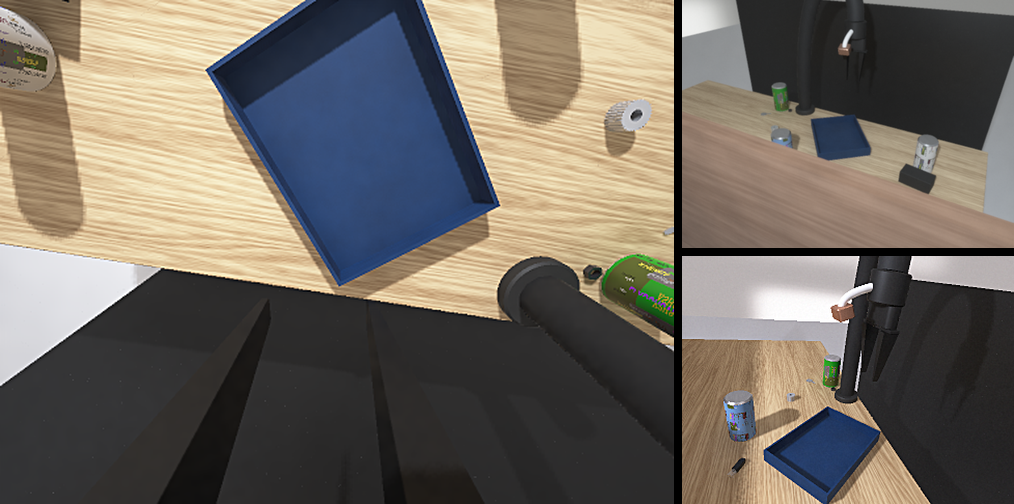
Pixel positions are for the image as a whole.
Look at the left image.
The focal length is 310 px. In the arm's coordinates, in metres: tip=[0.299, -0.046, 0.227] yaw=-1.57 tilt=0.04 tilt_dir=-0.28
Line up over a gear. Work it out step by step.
Gear: pixel (628, 116)
Going straight down, the gripper lands at: (329, 208)
Offset right in the image ≈ 0.292 m
Offset up in the image ≈ 0.095 m
Image right, in the arm's axes = (cos(yaw), sin(yaw)) = (cos(-1.57), sin(-1.57)) = (0.001, -1.000)
Image up, in the arm's axes = (-sin(yaw), cos(yaw)) = (1.000, 0.001)
Move = offset right · image right + offset up · image up = 0.292 · (0.001, -1.000) + 0.095 · (1.000, 0.001) = (0.095, -0.292) m
Goal = tip + move = (0.299, -0.046) + (0.095, -0.292) = (0.394, -0.338) m
Length of the move = √(0.095² + (-0.292)²) = 0.307 m
Already lined up (within 0.02 m)? 0.307 ≥ 0.02, so no
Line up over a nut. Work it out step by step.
Nut: pixel (594, 274)
Going straight down, the gripper lands at: (329, 208)
Offset right in the image ≈ 0.323 m
Offset up in the image ≈ -0.082 m
Image right, in the arm's axes = (cos(yaw), sin(yaw)) = (cos(-1.57), sin(-1.57)) = (0.001, -1.000)
Image up, in the arm's axes = (-sin(yaw), cos(yaw)) = (1.000, 0.001)
Move = offset right · image right + offset up · image up = 0.323 · (0.001, -1.000) + (-0.082) · (1.000, 0.001) = (-0.082, -0.323) m
Goal = tip + move = (0.299, -0.046) + (-0.082, -0.323) = (0.217, -0.369) m
Length of the move = √((-0.082)² + (-0.323)²) = 0.333 m
Already lined up (within 0.02 m)? 0.333 ≥ 0.02, so no
